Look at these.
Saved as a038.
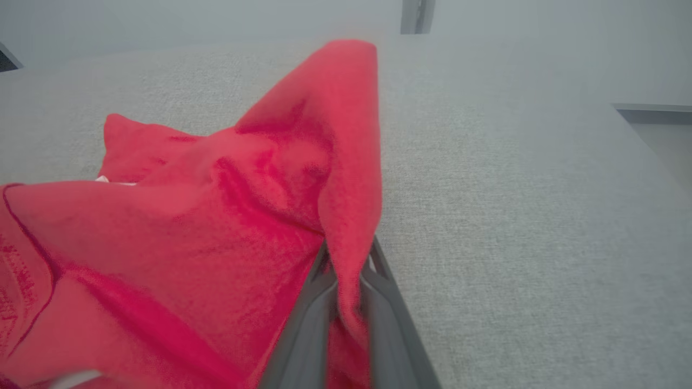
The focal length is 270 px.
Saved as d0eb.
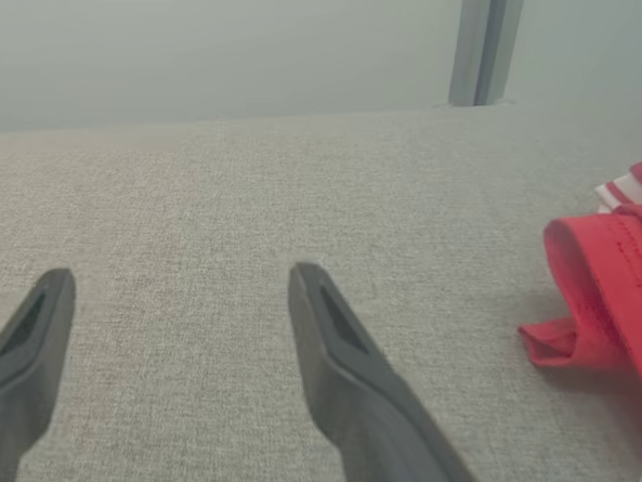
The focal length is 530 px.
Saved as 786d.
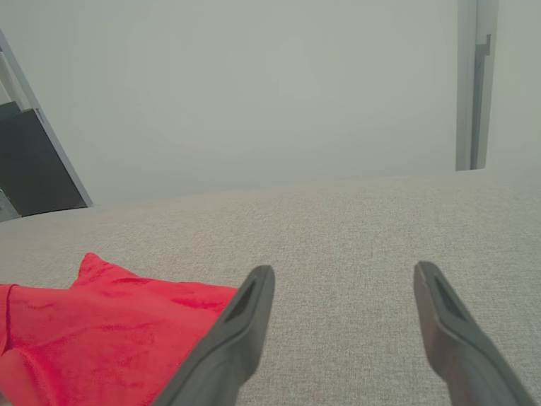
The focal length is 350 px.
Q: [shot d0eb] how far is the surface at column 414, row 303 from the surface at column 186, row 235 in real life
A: 11.4 centimeters.
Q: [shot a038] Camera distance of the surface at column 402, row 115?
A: 21.4 centimeters.
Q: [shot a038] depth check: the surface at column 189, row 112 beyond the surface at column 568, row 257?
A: Yes.
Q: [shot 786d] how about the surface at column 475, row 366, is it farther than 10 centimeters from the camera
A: No.
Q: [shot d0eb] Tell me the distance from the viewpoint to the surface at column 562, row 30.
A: 70.6 centimeters.
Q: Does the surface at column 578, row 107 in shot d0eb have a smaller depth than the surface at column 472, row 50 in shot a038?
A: No.
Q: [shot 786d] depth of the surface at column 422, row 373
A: 19.1 centimeters.
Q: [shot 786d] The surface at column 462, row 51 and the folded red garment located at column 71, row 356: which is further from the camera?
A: The surface at column 462, row 51.
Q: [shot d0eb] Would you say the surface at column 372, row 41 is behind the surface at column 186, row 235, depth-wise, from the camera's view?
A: Yes.
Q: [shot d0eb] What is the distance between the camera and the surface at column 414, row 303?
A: 24.0 centimeters.
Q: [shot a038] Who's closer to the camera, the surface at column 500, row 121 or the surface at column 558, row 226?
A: The surface at column 558, row 226.
